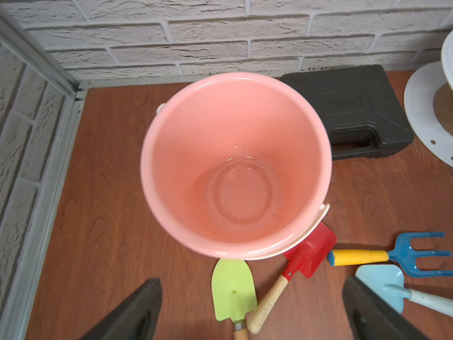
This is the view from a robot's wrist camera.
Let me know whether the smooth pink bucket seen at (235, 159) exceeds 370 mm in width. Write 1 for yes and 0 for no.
0
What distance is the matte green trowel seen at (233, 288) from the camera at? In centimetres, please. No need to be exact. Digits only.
34
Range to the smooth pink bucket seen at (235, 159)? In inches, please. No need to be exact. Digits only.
16
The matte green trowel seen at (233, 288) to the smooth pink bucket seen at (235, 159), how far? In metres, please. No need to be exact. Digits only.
0.23
